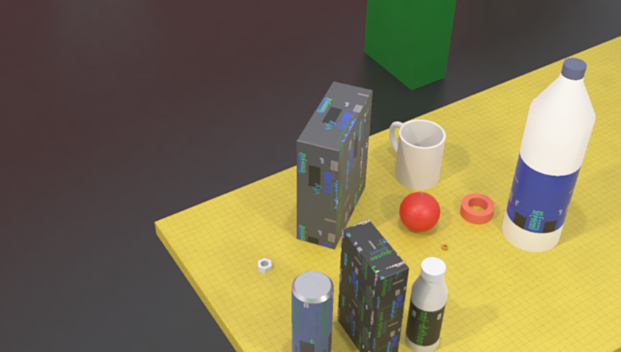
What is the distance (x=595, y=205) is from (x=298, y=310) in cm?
57.9

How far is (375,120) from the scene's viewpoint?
2.607 metres

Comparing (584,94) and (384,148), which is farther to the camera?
(384,148)

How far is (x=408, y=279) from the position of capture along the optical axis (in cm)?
120.8

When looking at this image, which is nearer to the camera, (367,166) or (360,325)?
(360,325)

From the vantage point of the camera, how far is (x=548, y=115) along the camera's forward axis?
110.4cm

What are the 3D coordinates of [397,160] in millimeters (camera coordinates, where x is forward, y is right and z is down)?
(1353, 143, -26)

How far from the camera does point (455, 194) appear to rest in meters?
1.347

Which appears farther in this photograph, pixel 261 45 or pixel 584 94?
pixel 261 45

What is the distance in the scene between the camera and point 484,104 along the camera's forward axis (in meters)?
1.534

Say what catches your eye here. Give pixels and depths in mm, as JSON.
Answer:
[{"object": "can", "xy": [312, 312], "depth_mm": 1016}, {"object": "box", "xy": [370, 289], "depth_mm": 1007}]

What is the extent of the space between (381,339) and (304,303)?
12.1 centimetres

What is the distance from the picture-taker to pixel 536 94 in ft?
5.115

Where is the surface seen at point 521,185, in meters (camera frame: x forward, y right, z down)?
(1.195, 0.306, 0.014)

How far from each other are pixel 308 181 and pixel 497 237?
320 millimetres

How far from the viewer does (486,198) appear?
4.308 feet

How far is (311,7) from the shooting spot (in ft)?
10.274

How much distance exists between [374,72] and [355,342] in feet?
5.913
